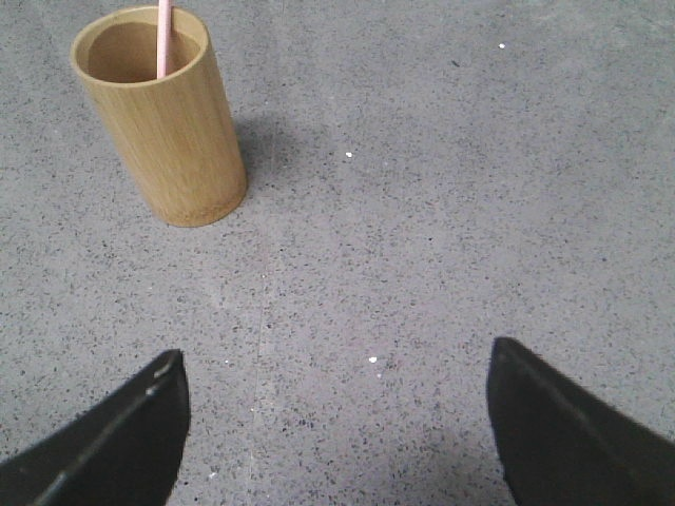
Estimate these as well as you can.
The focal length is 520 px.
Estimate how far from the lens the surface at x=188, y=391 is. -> Roughly 10.9 centimeters.
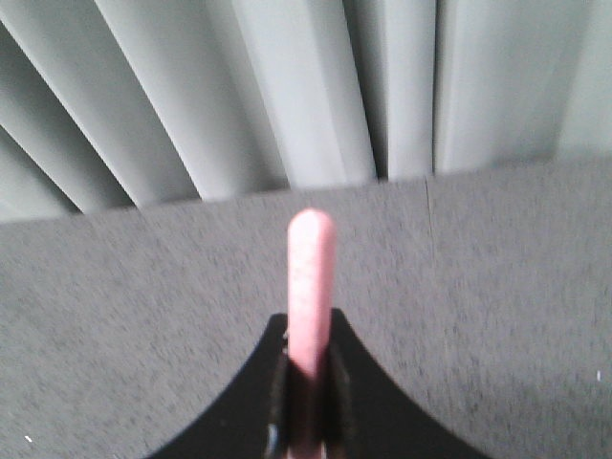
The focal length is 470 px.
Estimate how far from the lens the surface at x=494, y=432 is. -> Roughly 28.6 centimeters.
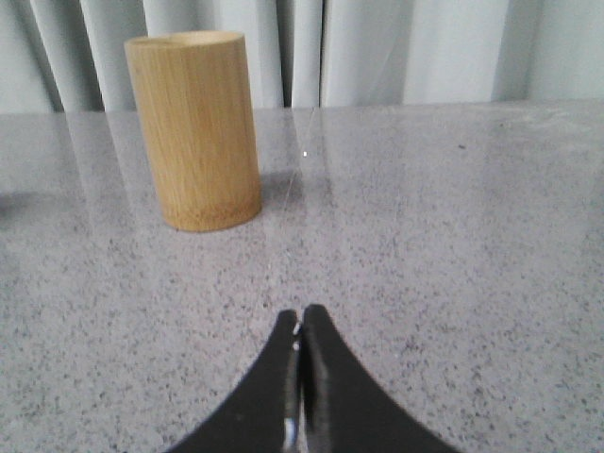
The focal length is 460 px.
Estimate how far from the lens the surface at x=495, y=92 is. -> Roughly 63.9 centimeters.
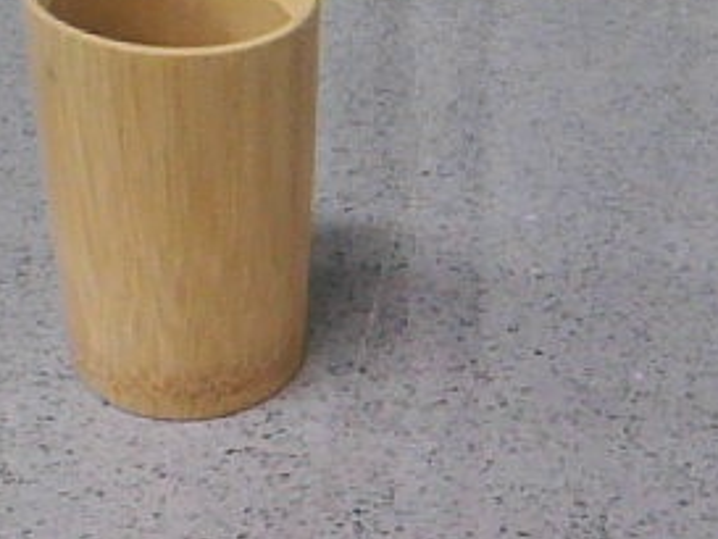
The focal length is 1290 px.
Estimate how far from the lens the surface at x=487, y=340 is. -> Roughly 44.6 centimeters.
